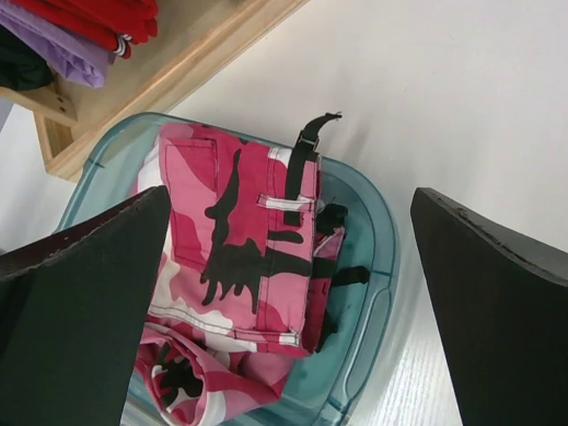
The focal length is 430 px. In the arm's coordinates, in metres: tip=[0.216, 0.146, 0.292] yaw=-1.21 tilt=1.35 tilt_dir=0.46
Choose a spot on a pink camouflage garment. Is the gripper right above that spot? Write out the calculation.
Pink camouflage garment: at (238, 304)
Where the gripper would land: (415, 306)
Offset right in the image ~ -0.137 m
Offset up in the image ~ 0.000 m
Image right, in the arm's axes = (cos(yaw), sin(yaw)) = (cos(-1.21), sin(-1.21)) = (0.353, -0.936)
Image up, in the arm's axes = (-sin(yaw), cos(yaw)) = (0.936, 0.353)
Move = offset right * image right + offset up * image up = -0.137 * (0.353, -0.936) + 0.000 * (0.936, 0.353) = (-0.048, 0.128) m
New position = tip + move = (0.216, 0.146) + (-0.048, 0.128) = (0.168, 0.274) m
Distance to move = sqrt((-0.048)**2 + 0.128**2) = 0.137 m
Lined up (within 0.02 m)? 0.137 >= 0.02, so no
